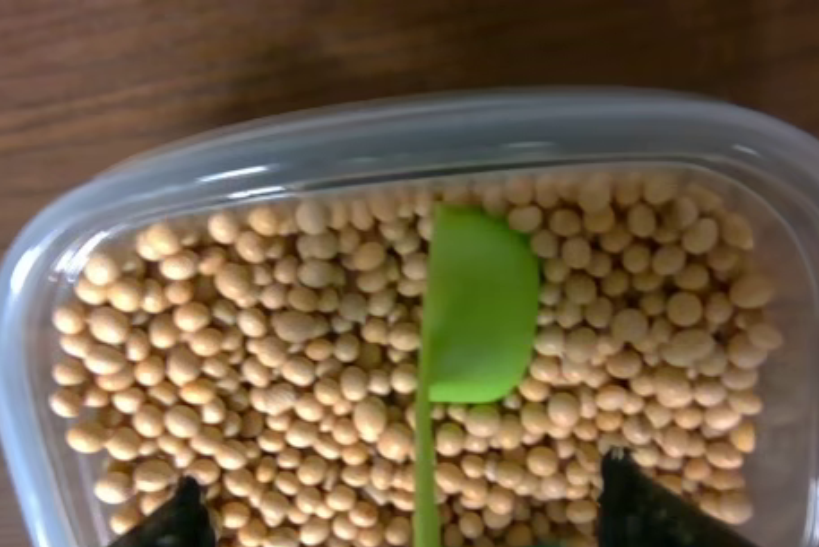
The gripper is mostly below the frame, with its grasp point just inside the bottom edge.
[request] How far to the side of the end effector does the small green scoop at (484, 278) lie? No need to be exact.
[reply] Approximately 19 mm to the right.
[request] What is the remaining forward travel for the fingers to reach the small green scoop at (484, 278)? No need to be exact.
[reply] About 36 mm, forward only.
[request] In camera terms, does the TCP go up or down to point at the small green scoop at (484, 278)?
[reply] Up in the wrist-cam view.
